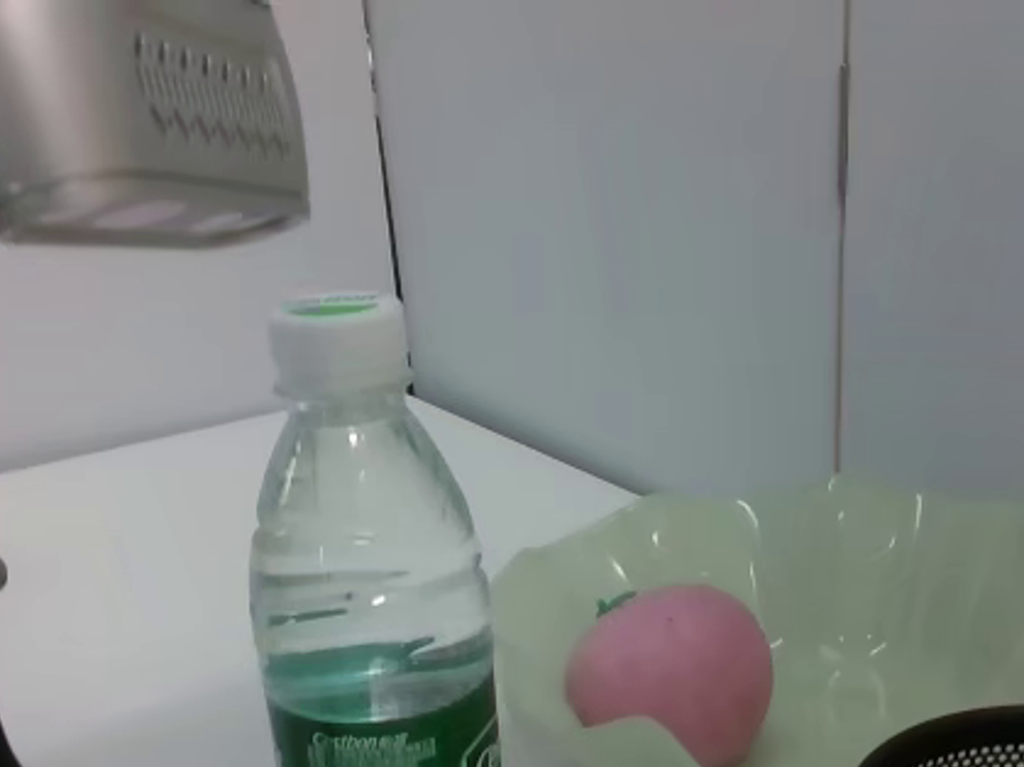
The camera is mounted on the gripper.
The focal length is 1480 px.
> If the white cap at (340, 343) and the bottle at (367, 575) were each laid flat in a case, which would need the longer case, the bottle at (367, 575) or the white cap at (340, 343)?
The bottle
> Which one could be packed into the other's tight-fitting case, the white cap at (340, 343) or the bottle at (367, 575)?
The white cap
